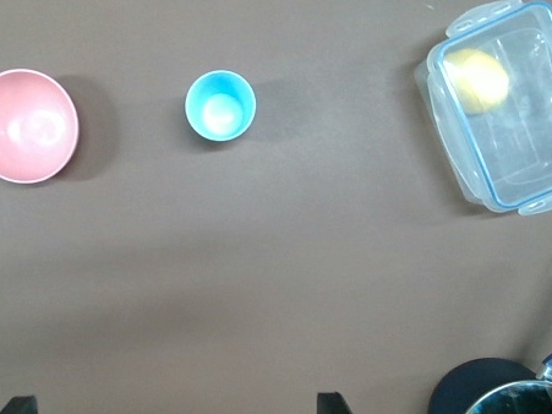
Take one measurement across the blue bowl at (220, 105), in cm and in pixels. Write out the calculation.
Actual size ≈ 8.2 cm
Opposite edges: (185, 105), (255, 105)
Size in pixels = 255 - 185 = 70 px
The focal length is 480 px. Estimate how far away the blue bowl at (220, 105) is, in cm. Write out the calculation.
Depth = focal length · actual size / size in pixels = 480 · 8.2 / 70 = 56.2 cm
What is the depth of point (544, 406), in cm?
53.9
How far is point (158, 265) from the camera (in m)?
0.625
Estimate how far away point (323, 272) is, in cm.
61.4
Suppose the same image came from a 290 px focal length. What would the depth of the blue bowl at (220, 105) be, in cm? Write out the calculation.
Depth = focal length · actual size / size in pixels = 290 · 8.2 / 70 = 34.0 cm
